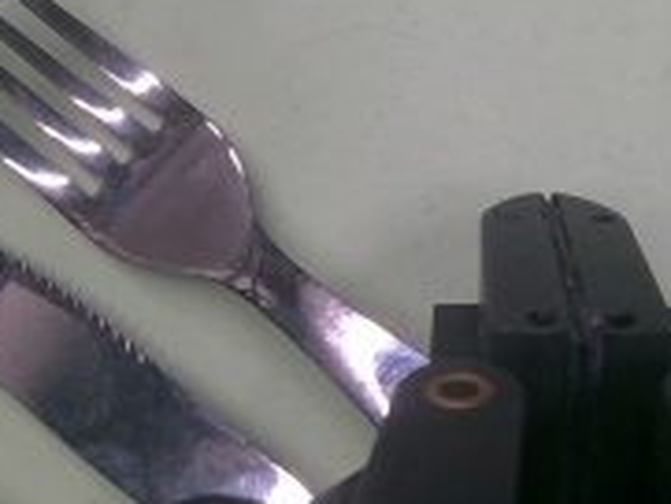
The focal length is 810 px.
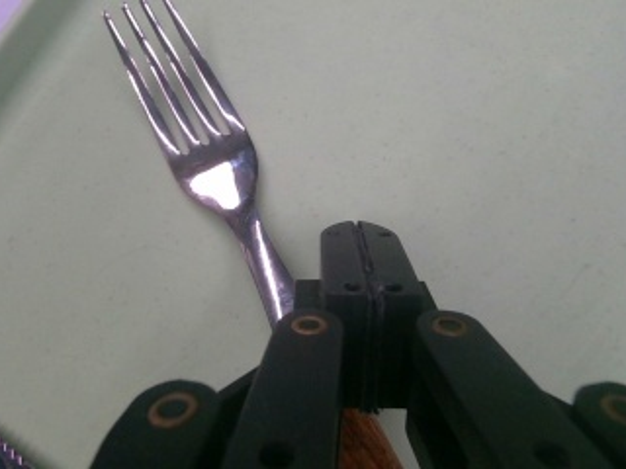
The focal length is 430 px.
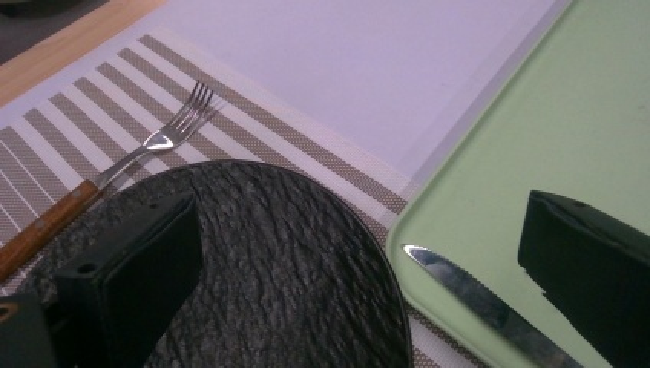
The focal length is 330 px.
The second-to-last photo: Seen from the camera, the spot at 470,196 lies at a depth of 12.2cm.
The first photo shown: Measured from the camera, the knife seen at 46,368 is 12.0cm away.
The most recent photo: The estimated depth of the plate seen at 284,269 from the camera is 18.5cm.
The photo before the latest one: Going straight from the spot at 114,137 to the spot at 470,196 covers 10.6cm.
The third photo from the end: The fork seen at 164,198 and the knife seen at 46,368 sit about 2.9cm from each other.
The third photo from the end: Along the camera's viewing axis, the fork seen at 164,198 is 12.4cm out.
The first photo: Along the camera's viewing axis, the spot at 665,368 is 7.2cm out.
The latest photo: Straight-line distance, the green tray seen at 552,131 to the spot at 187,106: 26.9cm.
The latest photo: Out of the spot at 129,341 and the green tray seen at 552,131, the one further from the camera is the green tray seen at 552,131.
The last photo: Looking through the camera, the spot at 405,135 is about 23.6cm away.
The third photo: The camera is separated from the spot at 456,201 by 20.6cm.
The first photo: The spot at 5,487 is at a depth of 11.9cm.
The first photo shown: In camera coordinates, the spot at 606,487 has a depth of 7.4cm.
